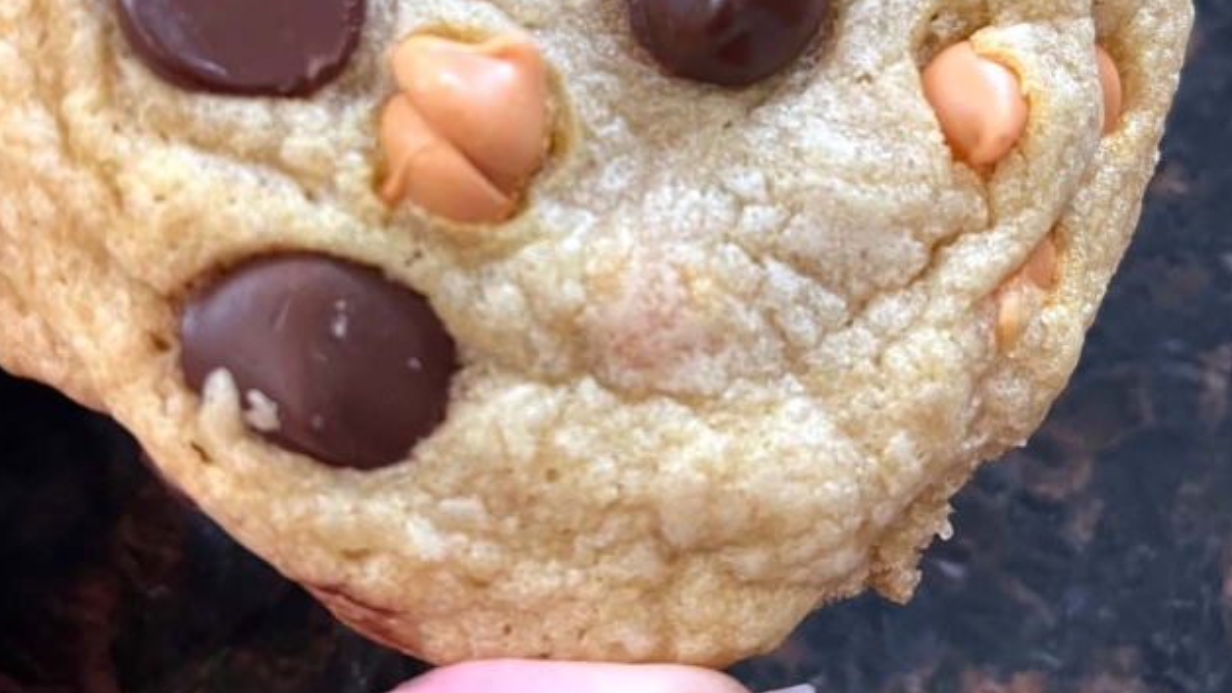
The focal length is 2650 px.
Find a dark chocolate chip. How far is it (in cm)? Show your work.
Pixel: (324, 356)
Edge pixels: (189, 301), (446, 405)
Span in the image = √((446 − 189)² + (405 − 301)²) = 277 px
Physical span ≈ 1.6 cm
Depth = focal length × physical span / span in the image = 2650 × 1.6 / 277 = 15.3 cm
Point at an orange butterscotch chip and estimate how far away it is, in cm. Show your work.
Pixel: (463, 126)
Edge pixels: (440, 216), (491, 36)
Span in the image = √((491 − 440)² + (216 − 36)²) = 187 px
Physical span ≈ 1.0 cm
Depth = focal length × physical span / span in the image = 2650 × 1.0 / 187 = 14.2 cm
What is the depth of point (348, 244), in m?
0.149
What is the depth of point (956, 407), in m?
0.157
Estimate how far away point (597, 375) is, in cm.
15.3
